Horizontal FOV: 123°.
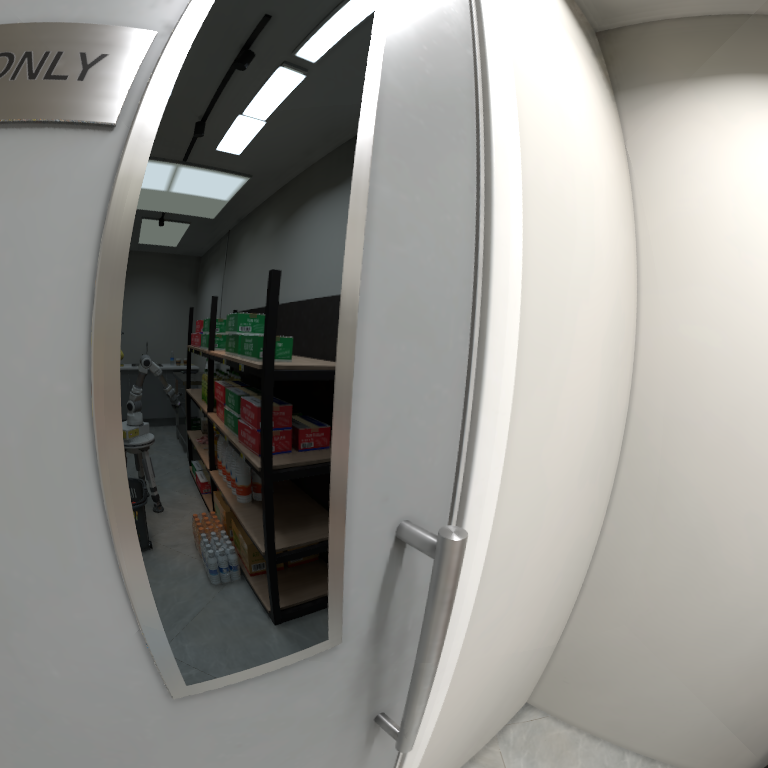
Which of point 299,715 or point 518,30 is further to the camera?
point 518,30

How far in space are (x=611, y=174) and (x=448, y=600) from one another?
894mm

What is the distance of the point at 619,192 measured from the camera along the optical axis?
66.1 cm

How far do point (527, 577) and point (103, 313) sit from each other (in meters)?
0.636

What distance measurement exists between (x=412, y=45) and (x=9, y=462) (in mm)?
404

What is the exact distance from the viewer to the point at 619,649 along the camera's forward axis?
768 millimetres

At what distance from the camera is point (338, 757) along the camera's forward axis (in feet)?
0.903

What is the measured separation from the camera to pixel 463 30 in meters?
0.249

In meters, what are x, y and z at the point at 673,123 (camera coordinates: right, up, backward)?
(0.881, 0.793, -0.616)

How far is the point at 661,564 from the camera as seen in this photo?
0.727 meters

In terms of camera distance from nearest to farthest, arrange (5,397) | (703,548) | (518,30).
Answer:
(5,397)
(518,30)
(703,548)

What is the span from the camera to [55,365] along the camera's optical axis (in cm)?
11.2

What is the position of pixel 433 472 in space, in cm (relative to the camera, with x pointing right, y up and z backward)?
(4.1, -7.4, -29.0)

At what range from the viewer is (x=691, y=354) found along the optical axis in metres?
0.702

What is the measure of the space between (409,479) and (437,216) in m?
0.207

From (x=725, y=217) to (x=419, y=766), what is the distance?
5.079 ft

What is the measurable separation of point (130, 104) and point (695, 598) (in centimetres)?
138.7

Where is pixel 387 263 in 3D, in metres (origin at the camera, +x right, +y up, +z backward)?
(0.002, 0.081, -0.230)

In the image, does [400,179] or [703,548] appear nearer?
[400,179]

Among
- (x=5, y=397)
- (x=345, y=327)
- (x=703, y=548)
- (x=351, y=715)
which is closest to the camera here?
(x=5, y=397)

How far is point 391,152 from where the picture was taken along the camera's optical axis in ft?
0.713

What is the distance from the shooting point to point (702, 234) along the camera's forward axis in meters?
0.637

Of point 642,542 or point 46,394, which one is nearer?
point 46,394
